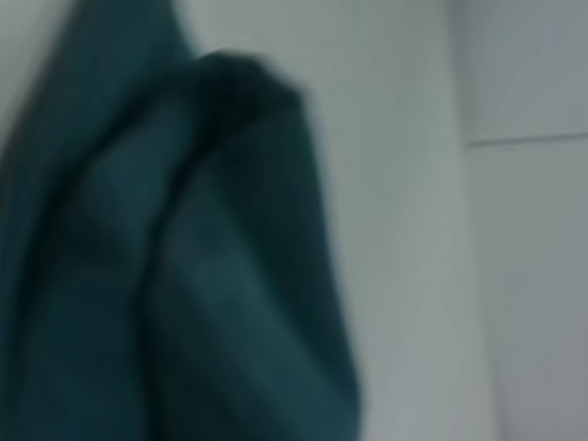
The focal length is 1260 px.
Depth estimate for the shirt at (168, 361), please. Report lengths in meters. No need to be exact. 0.24
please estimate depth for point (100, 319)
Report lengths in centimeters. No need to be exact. 24
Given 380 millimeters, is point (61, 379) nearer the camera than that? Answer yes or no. yes
